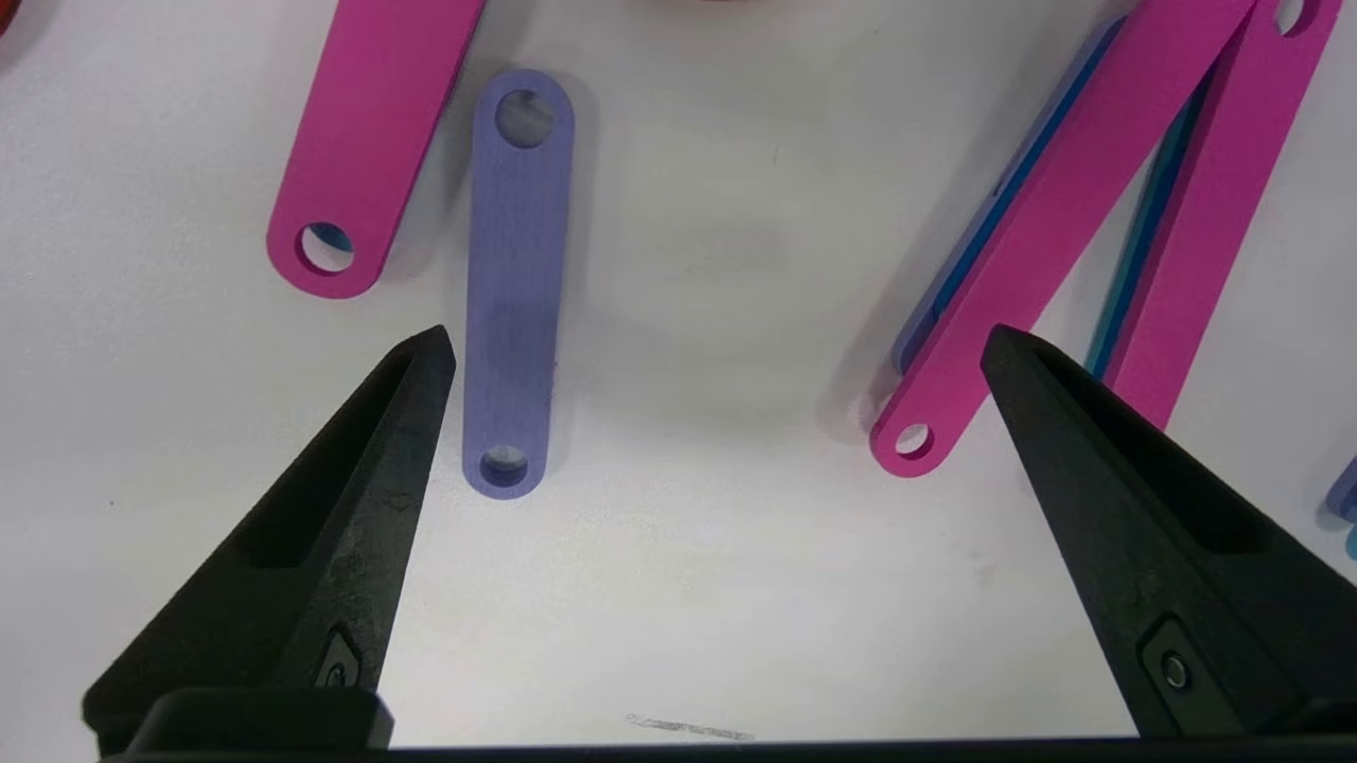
[request] how wide the purple strip near 511,285 is? (in centimeters)
[reply] 1.8 cm
[request] Depth reading at the purple strip near 511,285? (in centimeters)
[reply] 13.4 cm
[request] What is the real-world size of the purple strip near 511,285 at its longest? (in centimeters)
[reply] 8.7 cm
